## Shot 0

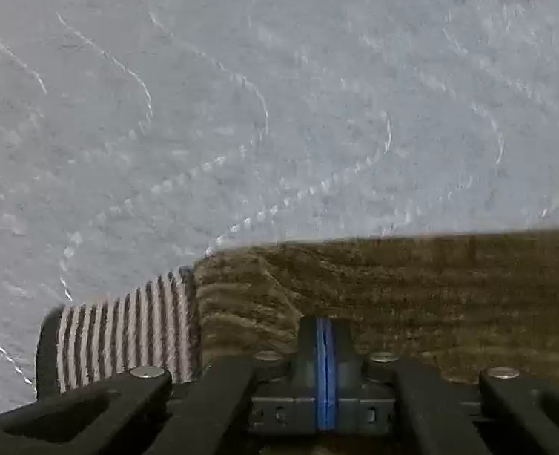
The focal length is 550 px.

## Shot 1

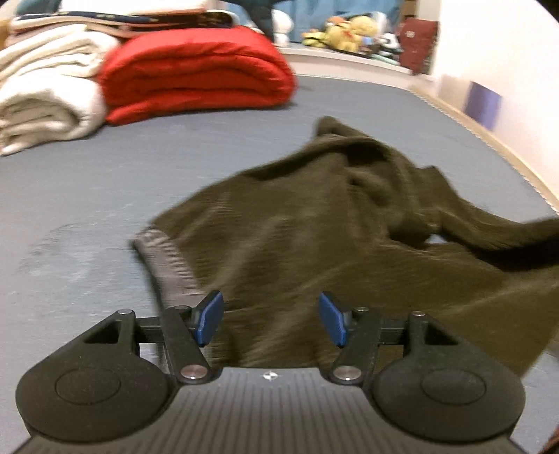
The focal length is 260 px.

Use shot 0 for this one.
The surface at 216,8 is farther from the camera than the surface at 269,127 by 1.6 in.
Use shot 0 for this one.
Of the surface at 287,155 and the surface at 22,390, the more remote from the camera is the surface at 287,155.
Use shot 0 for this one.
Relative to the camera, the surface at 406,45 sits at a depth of 10.5 in.
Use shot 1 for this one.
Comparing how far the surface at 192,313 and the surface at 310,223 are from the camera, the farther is the surface at 310,223.
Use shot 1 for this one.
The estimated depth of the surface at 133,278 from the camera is 11.0 in.
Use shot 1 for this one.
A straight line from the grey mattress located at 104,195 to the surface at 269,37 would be 28.6 in long.
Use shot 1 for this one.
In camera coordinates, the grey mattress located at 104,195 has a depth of 15.5 in.
